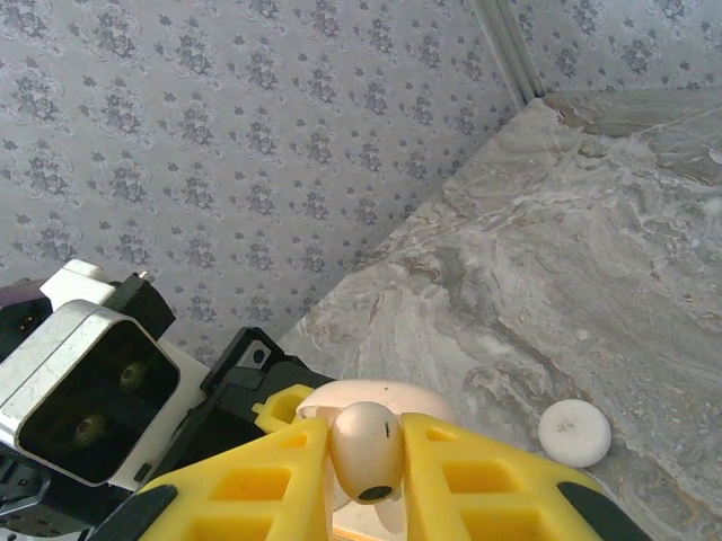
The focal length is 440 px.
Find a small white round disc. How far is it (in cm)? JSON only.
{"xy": [575, 431], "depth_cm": 31.5}
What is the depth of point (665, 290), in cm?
37.1
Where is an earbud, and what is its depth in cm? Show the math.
Location: (367, 440)
Opposite edges: (366, 402), (366, 504)
Apparent size = 504 − 402 = 102 px
Physical size ≈ 1.9 cm
Depth = focal length × physical size ÷ apparent size = 440 × 1.9 ÷ 102 = 8.2 cm
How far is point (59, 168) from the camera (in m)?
0.530
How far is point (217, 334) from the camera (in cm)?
68.2
